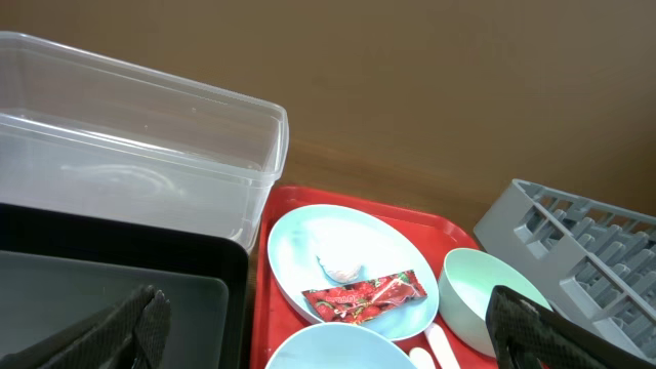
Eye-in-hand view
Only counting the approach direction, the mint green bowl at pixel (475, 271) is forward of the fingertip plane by 235 millimeters.
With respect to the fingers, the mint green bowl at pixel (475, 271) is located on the right.
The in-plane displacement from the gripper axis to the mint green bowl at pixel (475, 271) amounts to 172 millimeters to the right and 189 millimeters down.
